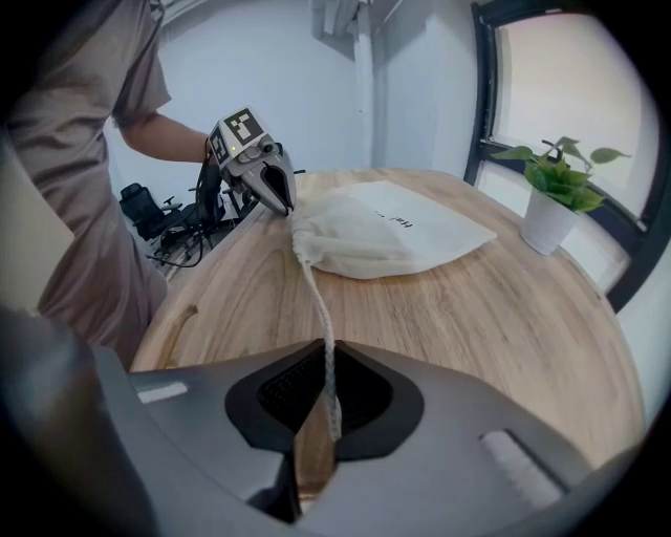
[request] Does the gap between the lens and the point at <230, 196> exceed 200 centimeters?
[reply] No
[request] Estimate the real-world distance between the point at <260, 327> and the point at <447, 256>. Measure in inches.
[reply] 8.3 inches
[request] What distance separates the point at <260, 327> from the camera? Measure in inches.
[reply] 4.9 inches
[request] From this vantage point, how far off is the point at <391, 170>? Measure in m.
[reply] 0.532 meters
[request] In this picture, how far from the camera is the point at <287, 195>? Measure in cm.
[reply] 27.2 centimeters
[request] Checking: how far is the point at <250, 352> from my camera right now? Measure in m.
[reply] 0.108 meters
